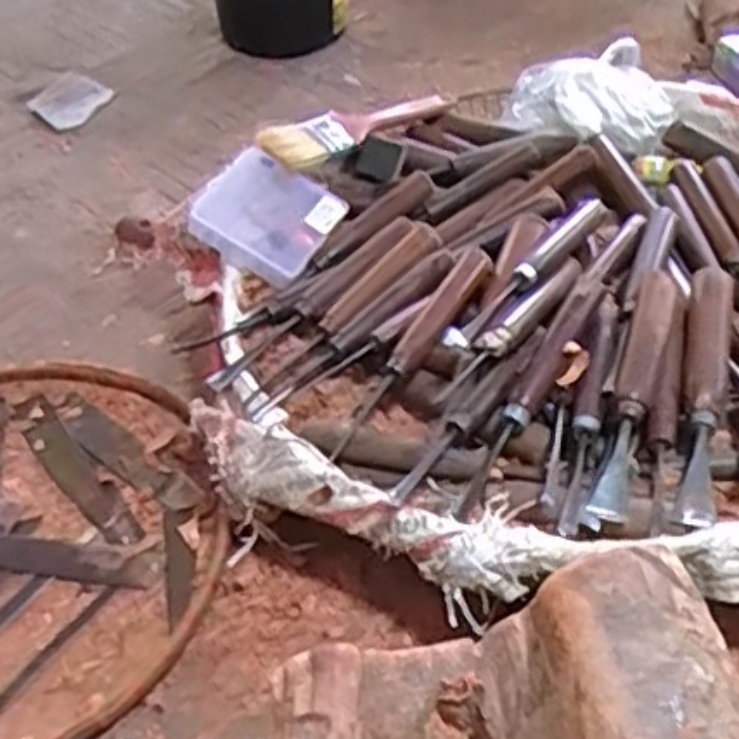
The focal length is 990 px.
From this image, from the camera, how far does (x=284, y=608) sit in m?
0.596

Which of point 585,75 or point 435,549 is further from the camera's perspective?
point 585,75

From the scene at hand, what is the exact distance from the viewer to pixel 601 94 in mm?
795

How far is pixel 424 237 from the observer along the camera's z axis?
68.3 cm

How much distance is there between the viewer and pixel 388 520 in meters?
0.546

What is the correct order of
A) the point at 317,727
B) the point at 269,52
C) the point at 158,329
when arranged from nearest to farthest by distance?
the point at 317,727 < the point at 158,329 < the point at 269,52

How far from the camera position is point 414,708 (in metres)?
0.473

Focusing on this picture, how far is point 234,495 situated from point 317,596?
7.8 cm

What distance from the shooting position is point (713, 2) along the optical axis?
3.098ft

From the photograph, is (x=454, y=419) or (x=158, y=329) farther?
(x=158, y=329)

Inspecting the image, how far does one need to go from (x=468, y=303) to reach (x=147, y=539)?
255mm

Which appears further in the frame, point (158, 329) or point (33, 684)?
point (158, 329)

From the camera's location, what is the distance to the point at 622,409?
56.4cm

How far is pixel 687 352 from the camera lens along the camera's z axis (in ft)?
1.916

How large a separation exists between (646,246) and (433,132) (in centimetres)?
24.1

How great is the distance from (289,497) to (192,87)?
23.52 inches

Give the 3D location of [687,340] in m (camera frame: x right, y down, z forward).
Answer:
(0.192, -0.018, 0.590)

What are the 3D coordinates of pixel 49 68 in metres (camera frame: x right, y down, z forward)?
(-0.353, -0.332, 1.101)

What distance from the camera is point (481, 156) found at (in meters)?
0.756

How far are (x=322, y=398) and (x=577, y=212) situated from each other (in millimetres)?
220

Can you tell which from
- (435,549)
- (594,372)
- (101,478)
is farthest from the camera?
(101,478)

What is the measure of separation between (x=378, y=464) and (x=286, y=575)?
89 millimetres

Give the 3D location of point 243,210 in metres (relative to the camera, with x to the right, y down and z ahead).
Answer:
(-0.093, -0.117, 0.732)
